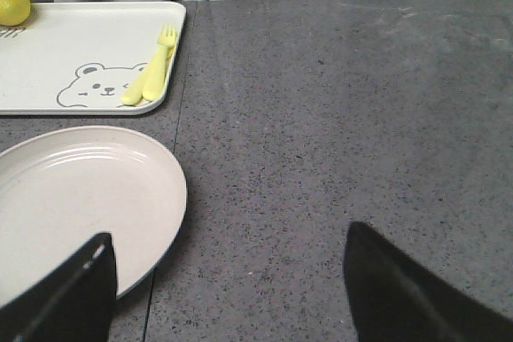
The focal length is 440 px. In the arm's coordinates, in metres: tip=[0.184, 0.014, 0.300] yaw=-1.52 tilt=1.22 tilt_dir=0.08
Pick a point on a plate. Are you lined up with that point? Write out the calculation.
Plate: at (68, 185)
Going straight down, the gripper lands: below the image
Gap right in the image ~ -0.166 m
Gap up in the image ~ 0.209 m
Image right, in the arm's axes = (cos(yaw), sin(yaw)) = (cos(-1.52), sin(-1.52)) = (0.051, -0.999)
Image up, in the arm's axes = (-sin(yaw), cos(yaw)) = (0.999, 0.051)
Move = gap right * image right + gap up * image up = -0.166 * (0.051, -0.999) + 0.209 * (0.999, 0.051) = (0.200, 0.176) m
Target = tip + move = (0.184, 0.014) + (0.200, 0.176) = (0.384, 0.190) m
Distance to move = sqrt(0.200**2 + 0.176**2) = 0.266 m
Lined up (within 0.02 m)? 0.266 >= 0.02, so no
